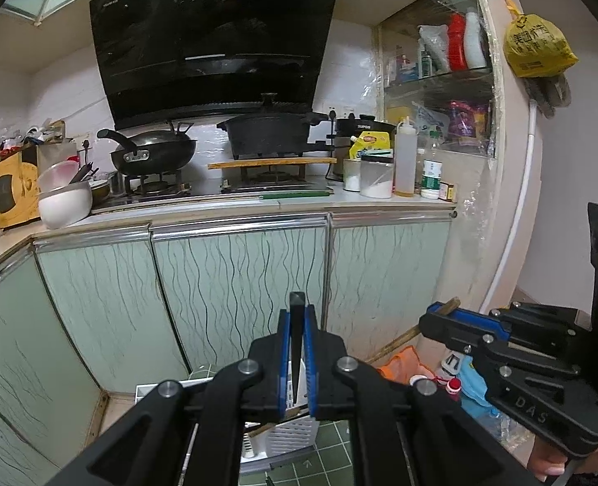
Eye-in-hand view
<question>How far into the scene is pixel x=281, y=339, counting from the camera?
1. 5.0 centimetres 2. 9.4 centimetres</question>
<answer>2</answer>
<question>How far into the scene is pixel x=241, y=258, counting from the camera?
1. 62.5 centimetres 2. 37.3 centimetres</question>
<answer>1</answer>
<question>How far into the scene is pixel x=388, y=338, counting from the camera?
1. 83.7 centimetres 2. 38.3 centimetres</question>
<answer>1</answer>
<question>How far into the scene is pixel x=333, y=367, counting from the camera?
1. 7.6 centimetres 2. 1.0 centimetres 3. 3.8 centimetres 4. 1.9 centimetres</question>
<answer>1</answer>
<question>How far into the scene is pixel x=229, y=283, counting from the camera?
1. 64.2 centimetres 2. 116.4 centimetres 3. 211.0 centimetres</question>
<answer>1</answer>
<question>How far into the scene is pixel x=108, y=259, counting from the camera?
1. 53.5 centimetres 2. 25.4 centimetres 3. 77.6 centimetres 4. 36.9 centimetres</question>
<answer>1</answer>
